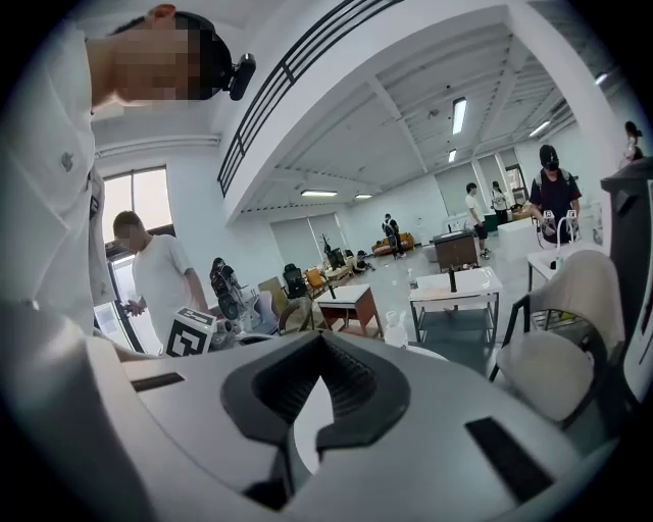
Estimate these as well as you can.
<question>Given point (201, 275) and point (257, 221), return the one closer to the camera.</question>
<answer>point (201, 275)</answer>
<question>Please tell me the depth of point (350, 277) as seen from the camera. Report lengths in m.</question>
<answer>4.71</answer>
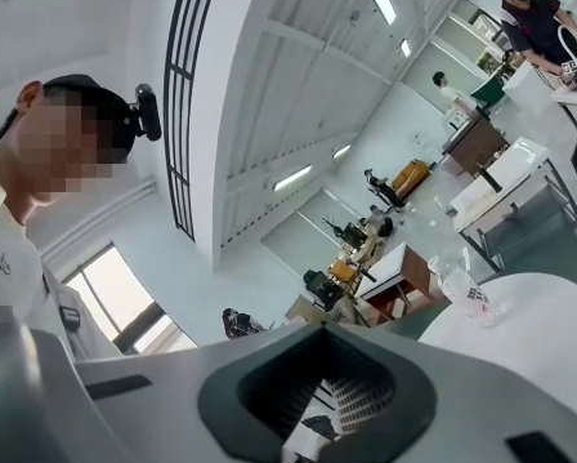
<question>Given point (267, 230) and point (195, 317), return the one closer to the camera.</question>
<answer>point (195, 317)</answer>
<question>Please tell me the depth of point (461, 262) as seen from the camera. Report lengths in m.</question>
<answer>1.57</answer>
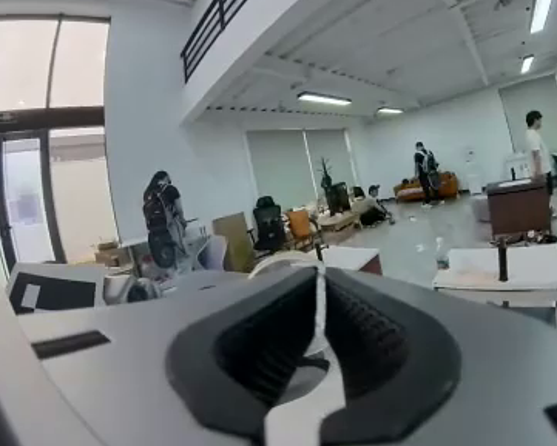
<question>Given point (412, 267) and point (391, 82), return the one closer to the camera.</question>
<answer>point (412, 267)</answer>
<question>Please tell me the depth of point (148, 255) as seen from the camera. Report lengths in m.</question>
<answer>3.21</answer>
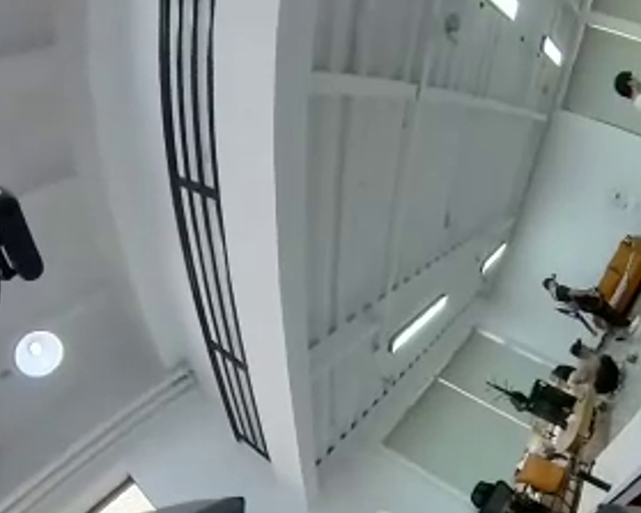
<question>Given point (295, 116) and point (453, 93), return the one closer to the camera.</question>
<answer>point (295, 116)</answer>
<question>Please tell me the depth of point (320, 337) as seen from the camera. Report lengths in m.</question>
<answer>2.91</answer>
